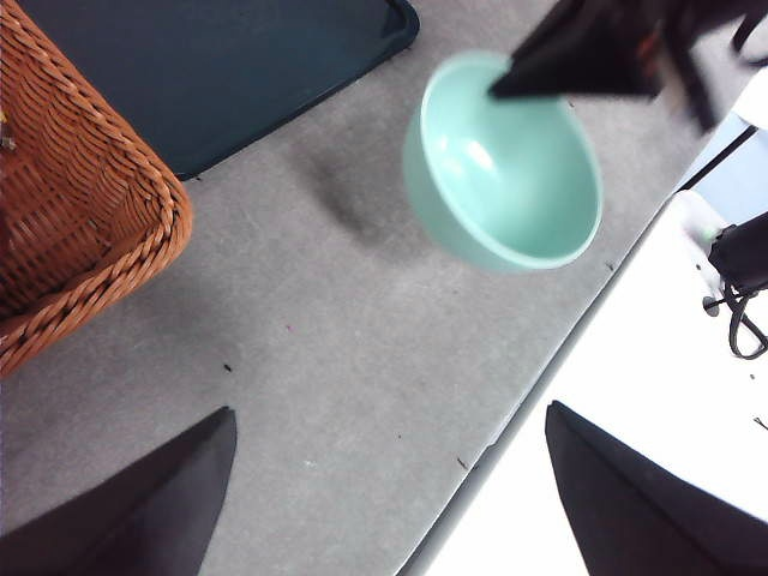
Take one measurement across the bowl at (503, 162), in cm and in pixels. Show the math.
Physical span ≈ 12.4 cm
Edges: (416, 110), (593, 237)
Span in the image = √((593 − 416)² + (237 − 110)²) = 218 px
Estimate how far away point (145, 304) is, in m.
0.31
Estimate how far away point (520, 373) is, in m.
0.39
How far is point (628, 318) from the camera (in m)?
0.44
